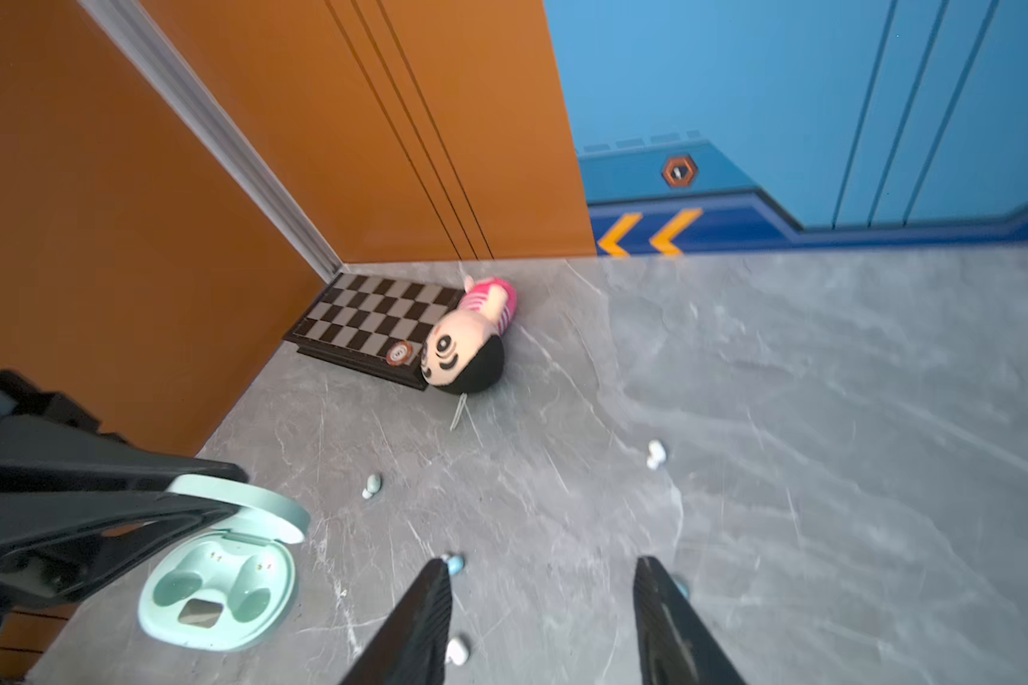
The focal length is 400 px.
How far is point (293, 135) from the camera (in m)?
0.681
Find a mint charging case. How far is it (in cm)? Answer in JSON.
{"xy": [217, 593], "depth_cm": 17.0}
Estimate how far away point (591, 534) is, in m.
0.401
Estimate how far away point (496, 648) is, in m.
0.366
